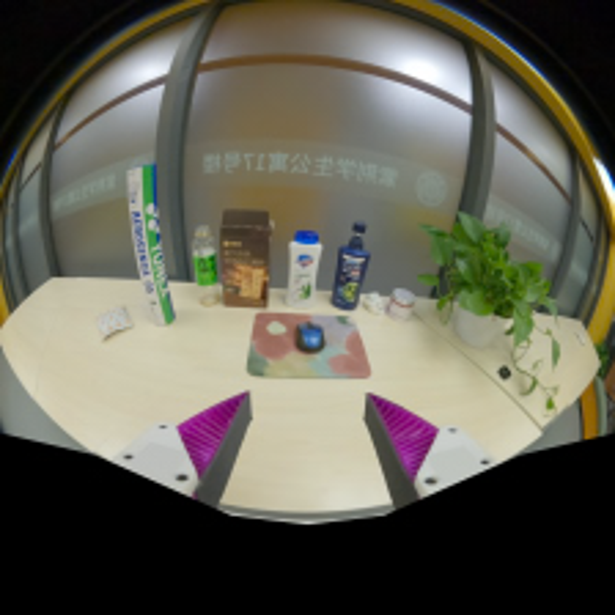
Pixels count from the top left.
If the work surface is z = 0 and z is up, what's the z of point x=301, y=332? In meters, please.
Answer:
about 0.036m
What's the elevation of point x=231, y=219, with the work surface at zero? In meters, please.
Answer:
about 0.237m
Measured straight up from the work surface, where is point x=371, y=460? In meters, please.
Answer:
about 0.000m
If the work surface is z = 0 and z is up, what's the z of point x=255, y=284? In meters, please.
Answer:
about 0.073m
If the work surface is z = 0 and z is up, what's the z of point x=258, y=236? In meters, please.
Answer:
about 0.200m
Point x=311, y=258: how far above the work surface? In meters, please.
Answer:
about 0.149m
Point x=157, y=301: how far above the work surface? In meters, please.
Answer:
about 0.077m
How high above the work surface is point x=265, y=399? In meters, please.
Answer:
about 0.000m
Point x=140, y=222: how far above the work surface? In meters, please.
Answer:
about 0.270m
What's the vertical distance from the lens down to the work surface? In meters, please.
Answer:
about 0.375m
